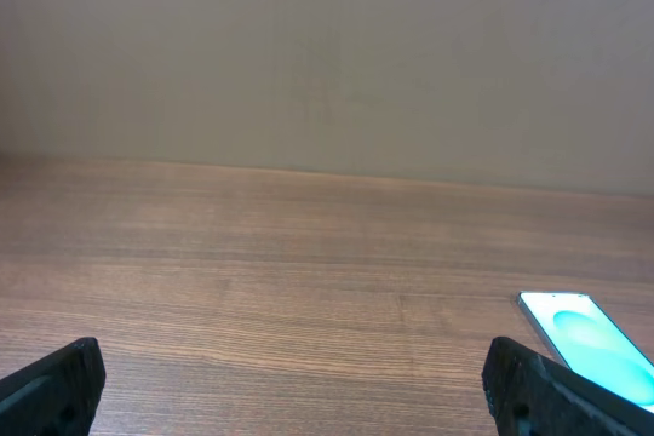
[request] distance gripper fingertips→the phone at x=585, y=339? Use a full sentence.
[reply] From the end effector fingertips to the phone at x=585, y=339 it is 34.4cm.
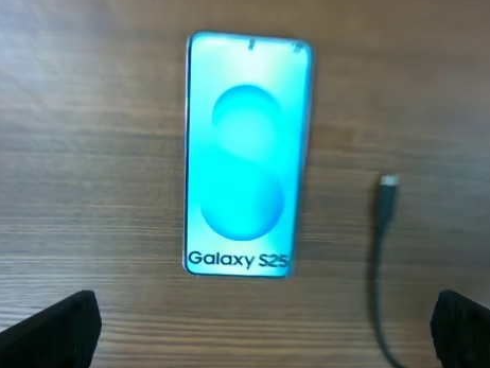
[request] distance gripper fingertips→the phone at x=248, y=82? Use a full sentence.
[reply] From the end effector fingertips to the phone at x=248, y=82 it is 13.7cm.
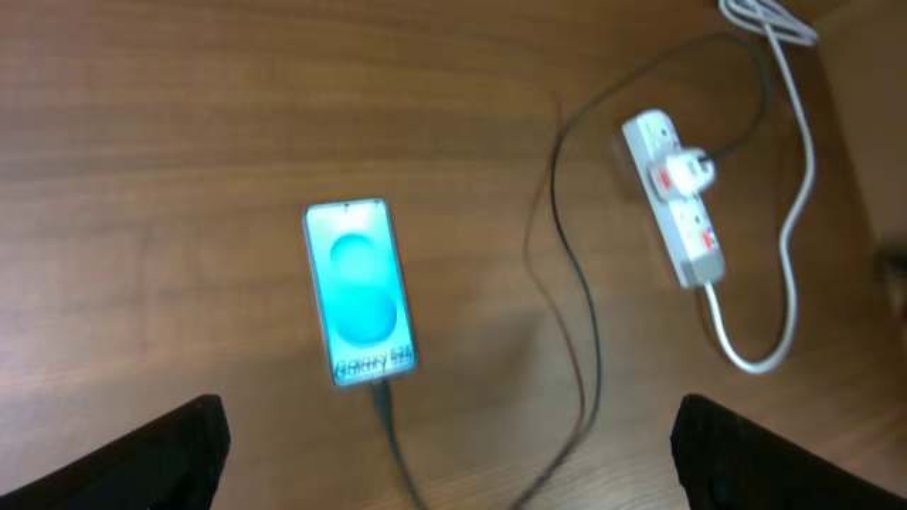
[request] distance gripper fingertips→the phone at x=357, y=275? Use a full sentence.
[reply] From the end effector fingertips to the phone at x=357, y=275 it is 29.5cm.
